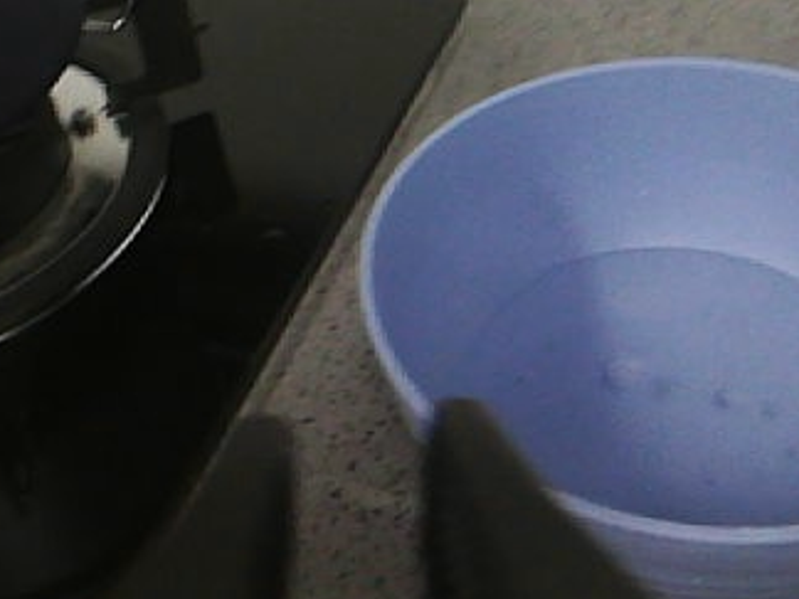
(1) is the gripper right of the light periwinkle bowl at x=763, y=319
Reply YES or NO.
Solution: NO
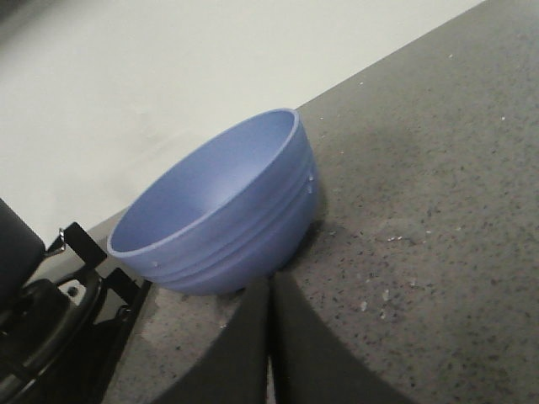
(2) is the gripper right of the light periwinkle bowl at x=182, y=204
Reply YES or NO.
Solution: YES
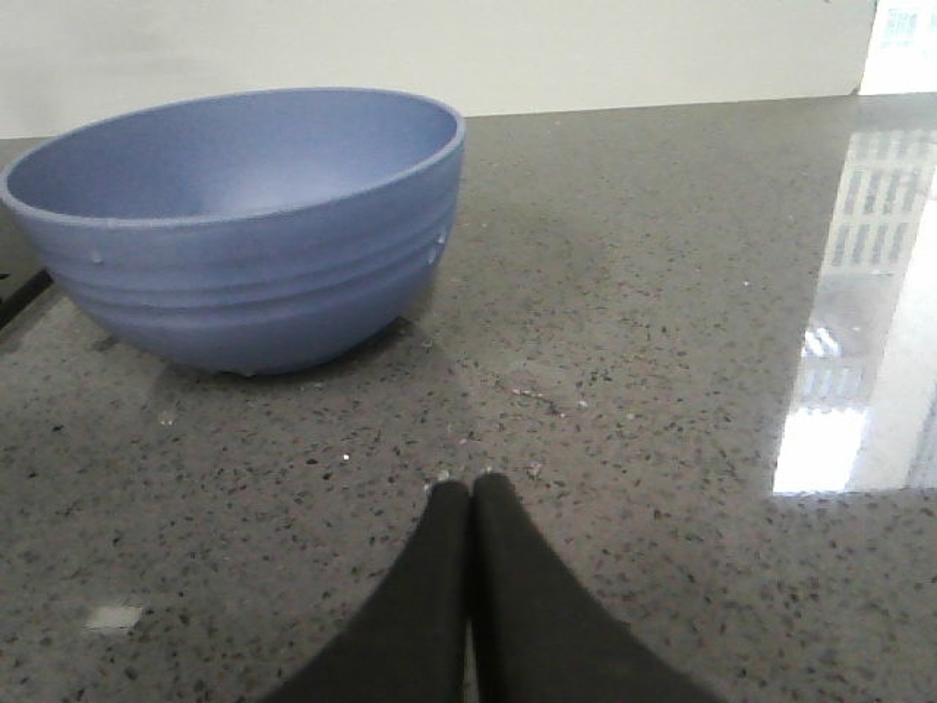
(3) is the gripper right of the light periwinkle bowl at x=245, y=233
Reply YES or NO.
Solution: YES
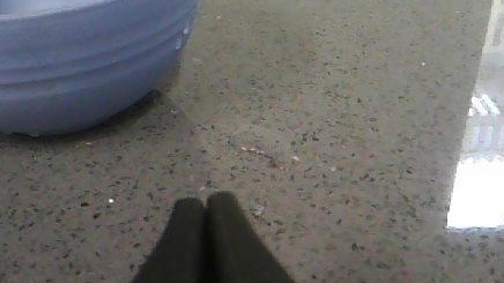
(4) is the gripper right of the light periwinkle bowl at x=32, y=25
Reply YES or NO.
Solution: YES
